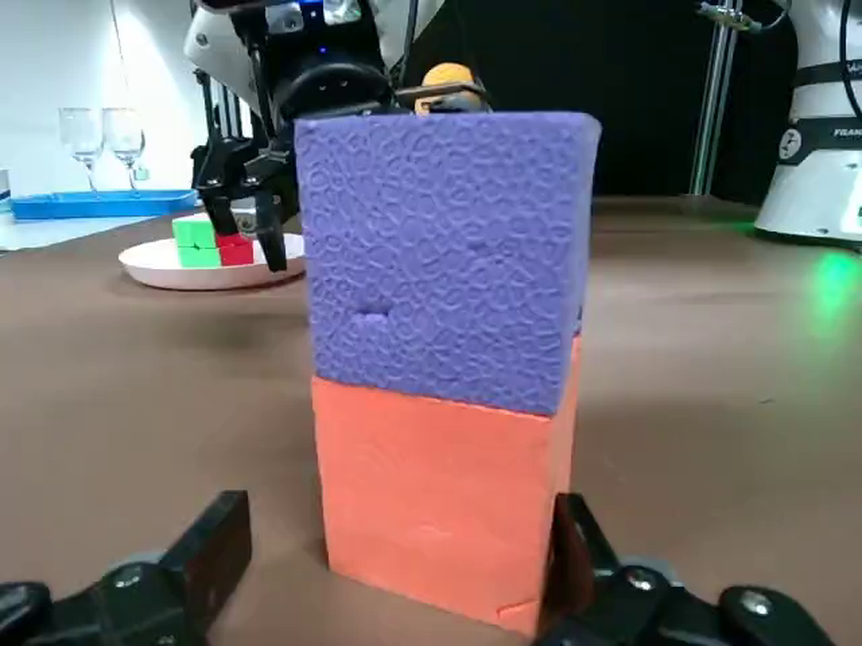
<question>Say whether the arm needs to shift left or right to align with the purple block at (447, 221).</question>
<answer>right</answer>
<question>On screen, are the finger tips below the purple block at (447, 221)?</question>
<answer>yes</answer>
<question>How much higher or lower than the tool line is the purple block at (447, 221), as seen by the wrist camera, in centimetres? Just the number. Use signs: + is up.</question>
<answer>7.8</answer>
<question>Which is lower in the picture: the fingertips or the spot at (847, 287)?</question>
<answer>the fingertips</answer>
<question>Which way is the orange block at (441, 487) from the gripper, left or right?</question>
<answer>right</answer>
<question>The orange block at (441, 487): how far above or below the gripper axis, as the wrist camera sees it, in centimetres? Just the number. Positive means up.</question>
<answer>1.6</answer>
